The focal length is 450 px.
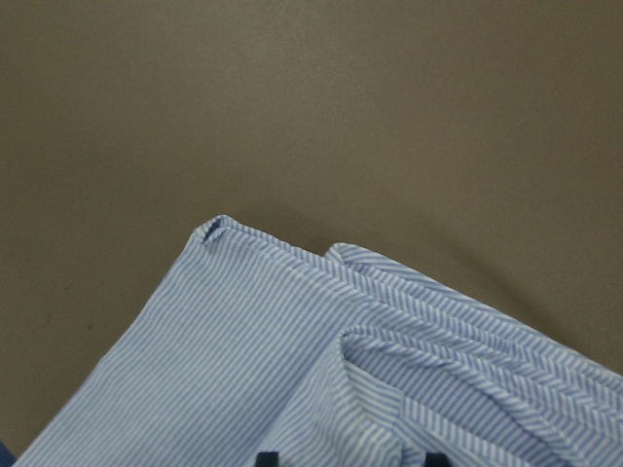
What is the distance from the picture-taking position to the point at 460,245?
188 mm

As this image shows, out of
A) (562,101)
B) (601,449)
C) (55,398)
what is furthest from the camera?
(55,398)

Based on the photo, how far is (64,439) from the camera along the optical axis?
0.20m

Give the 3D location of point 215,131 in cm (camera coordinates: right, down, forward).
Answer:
(-4.4, -4.6, 20.5)

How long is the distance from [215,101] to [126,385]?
13.3 cm

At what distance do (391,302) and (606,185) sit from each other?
0.10 metres

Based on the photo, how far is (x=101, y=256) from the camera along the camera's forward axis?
0.683 feet

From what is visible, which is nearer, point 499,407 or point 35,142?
point 499,407

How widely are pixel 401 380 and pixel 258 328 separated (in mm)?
62

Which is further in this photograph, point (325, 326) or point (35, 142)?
point (35, 142)

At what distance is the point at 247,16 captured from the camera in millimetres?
206

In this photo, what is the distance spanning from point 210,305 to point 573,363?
0.15 meters

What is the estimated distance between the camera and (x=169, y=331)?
0.649 feet

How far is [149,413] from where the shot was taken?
0.637 feet

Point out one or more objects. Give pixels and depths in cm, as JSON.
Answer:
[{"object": "shirt", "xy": [293, 370], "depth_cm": 18.4}]

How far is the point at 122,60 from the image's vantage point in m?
0.21

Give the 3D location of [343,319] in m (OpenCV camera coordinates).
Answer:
(0.012, 0.036, 0.184)

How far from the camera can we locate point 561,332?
18.1 centimetres
